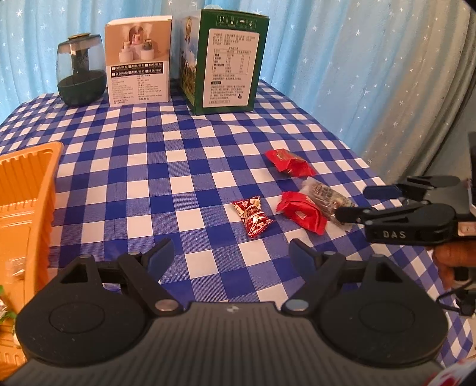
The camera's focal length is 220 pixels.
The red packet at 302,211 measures 3.1 cm across.
